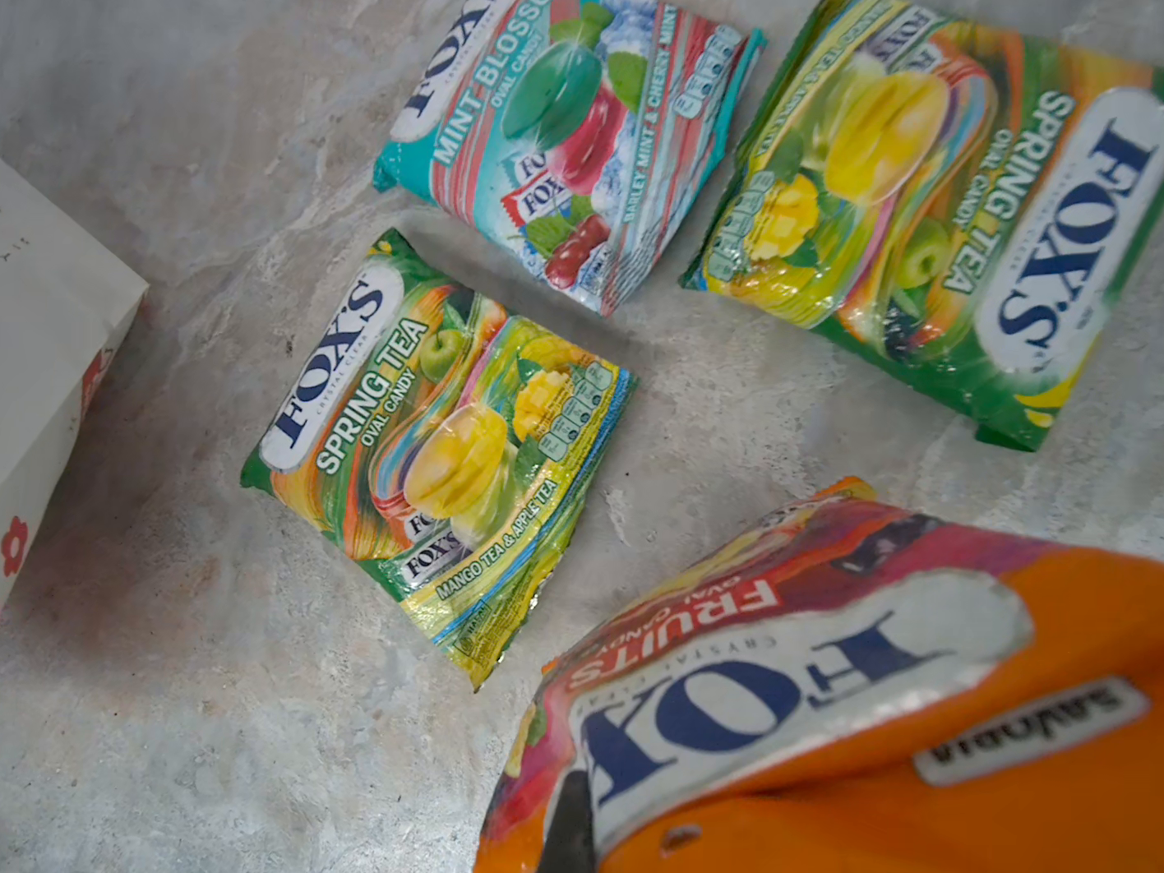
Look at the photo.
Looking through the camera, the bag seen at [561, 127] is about 24.5 centimetres away.
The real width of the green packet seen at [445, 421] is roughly 13.9 centimetres.
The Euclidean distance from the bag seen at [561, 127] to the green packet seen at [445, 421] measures 13.2 centimetres.
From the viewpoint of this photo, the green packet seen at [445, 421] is 24.2 centimetres away.
